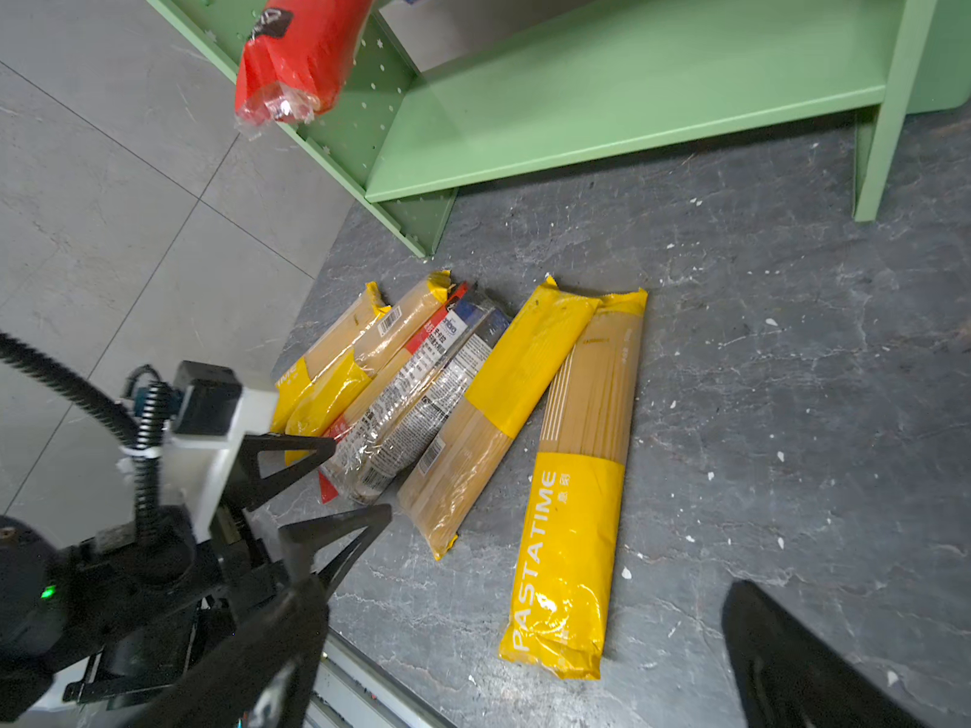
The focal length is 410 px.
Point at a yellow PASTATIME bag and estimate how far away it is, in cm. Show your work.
Location: (553, 635)
Opposite edges: (519, 559), (611, 572)
Size in the image = √((611 - 519)² + (572 - 559)²) = 93 px
Real size ≈ 7.5 cm
Depth = focal length · real size / size in the image = 410 · 7.5 / 93 = 33.1 cm
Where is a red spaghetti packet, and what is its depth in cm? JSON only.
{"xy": [303, 41], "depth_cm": 24.5}
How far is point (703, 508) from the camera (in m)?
0.312
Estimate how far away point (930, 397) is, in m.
0.274
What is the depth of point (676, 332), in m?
0.376
